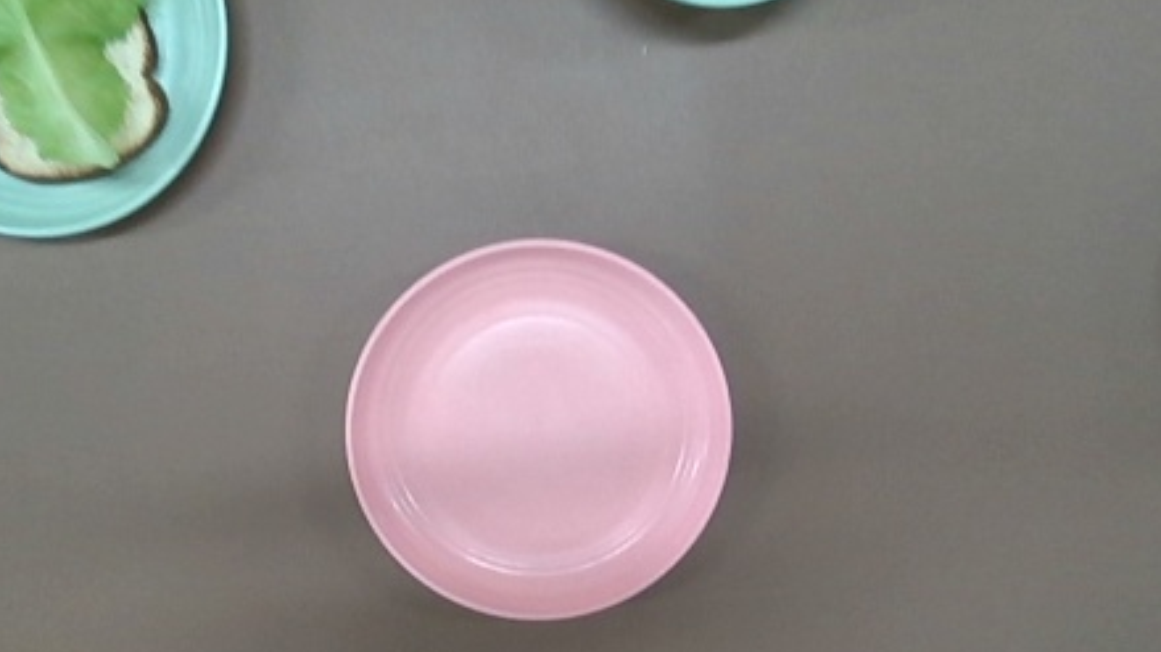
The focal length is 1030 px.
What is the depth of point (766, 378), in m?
0.55
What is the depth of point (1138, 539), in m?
0.56
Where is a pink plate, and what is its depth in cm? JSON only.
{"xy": [539, 397], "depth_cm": 54.4}
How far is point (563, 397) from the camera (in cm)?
54.4
